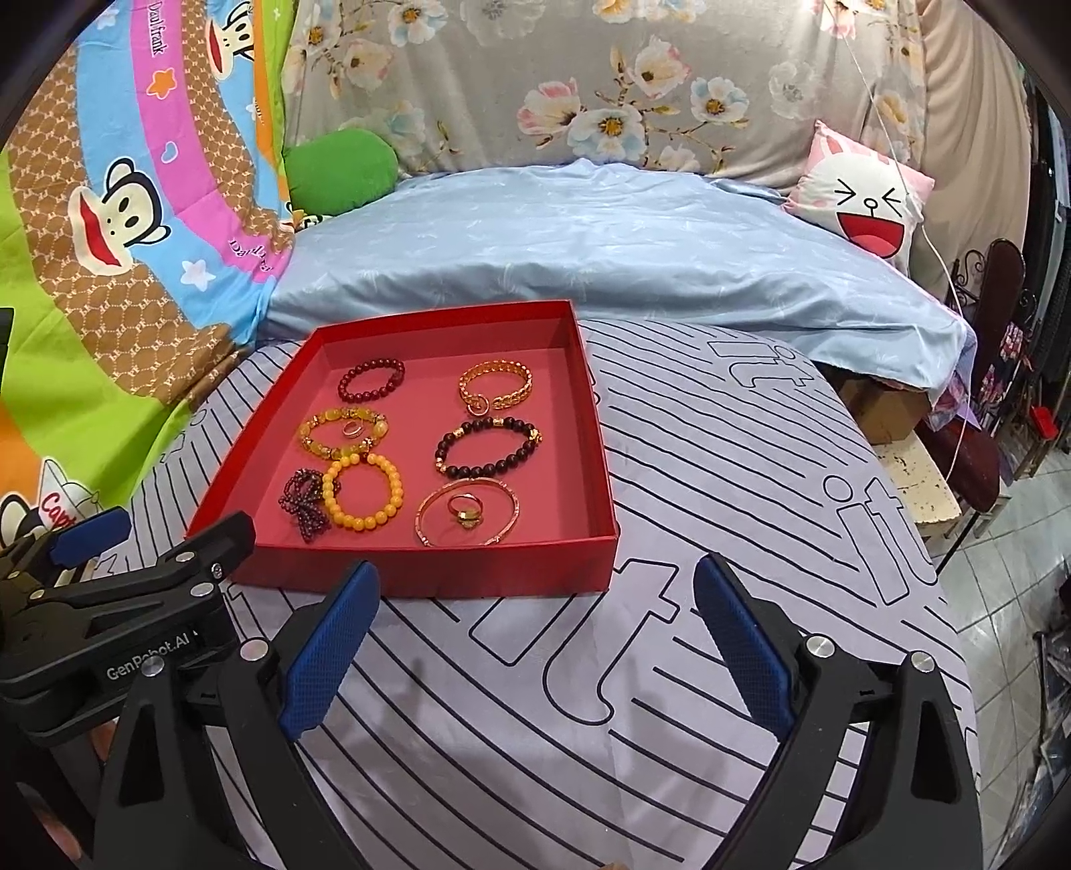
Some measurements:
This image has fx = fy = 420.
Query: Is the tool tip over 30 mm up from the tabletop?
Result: Yes
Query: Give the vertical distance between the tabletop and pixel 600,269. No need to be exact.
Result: 22 mm
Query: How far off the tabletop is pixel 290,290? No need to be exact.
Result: 36 mm
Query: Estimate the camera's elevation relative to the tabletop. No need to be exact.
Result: 196 mm
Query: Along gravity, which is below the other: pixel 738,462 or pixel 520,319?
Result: Pixel 738,462
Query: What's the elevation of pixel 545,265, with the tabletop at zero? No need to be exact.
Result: 27 mm
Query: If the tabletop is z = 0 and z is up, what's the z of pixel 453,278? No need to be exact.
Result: 20 mm
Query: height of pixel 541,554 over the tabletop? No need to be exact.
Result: 47 mm
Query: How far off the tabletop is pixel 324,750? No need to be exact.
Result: 0 mm
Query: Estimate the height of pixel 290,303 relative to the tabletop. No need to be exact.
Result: 22 mm
